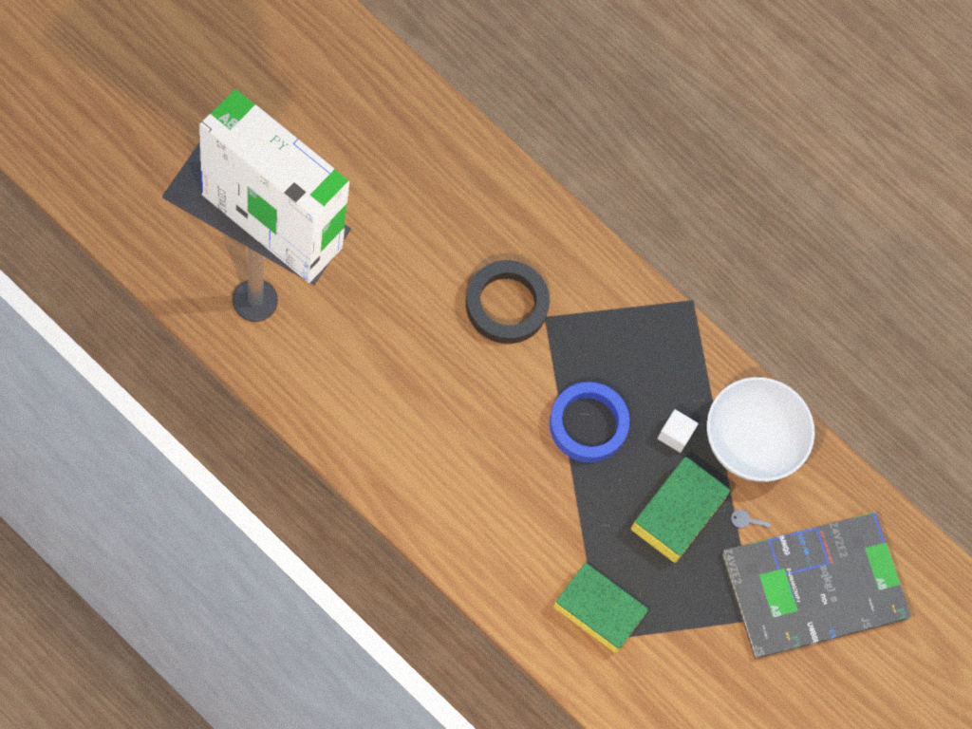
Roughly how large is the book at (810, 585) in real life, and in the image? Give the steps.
Physical span ~ 21.6 cm
Edges: (737, 605), (893, 564)
Apparent span = sqrt((893 - 737)**2 + (605 - 564)**2) = 161 px
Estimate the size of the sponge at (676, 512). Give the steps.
Physical span ~ 12.0 cm
Edges: (652, 545), (707, 473)
Apparent span = sqrt((707 - 652)**2 + (545 - 473)**2) = 91 px
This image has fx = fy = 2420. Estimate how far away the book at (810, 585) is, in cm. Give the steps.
Distance from the camera = focal length * physical span / apparent span = 2420 * 21.6 / 161 = 324.7 cm
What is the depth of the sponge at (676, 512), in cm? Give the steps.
Distance from the camera = focal length * physical span / apparent span = 2420 * 12.0 / 91 = 319.1 cm
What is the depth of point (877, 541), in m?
3.182
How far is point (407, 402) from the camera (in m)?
3.198
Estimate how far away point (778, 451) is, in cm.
321.8
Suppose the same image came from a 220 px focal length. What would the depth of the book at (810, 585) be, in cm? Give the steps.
Distance from the camera = focal length * physical span / apparent span = 220 * 21.6 / 161 = 29.5 cm
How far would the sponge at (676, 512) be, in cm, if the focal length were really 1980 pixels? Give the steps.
Distance from the camera = focal length * physical span / apparent span = 1980 * 12.0 / 91 = 261.1 cm
